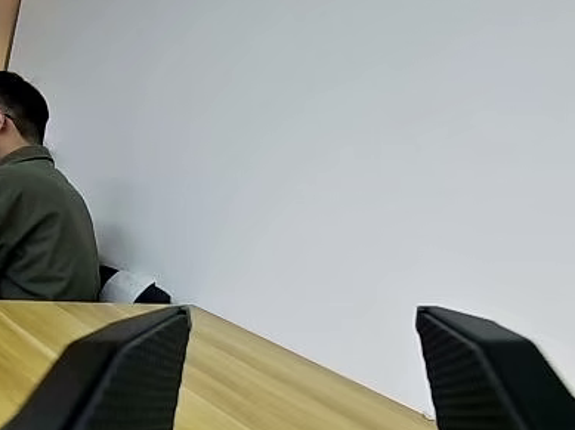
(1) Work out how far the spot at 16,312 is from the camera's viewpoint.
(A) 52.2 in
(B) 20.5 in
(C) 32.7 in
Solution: C
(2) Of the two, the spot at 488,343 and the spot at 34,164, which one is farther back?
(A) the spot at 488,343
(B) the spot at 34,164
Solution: B
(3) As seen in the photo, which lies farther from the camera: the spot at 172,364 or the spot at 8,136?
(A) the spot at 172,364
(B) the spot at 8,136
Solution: B
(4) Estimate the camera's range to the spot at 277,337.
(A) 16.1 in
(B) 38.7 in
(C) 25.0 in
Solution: B
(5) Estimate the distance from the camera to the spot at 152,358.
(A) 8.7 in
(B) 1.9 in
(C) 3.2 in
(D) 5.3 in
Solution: C
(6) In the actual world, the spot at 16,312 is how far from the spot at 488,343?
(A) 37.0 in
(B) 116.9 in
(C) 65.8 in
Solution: A
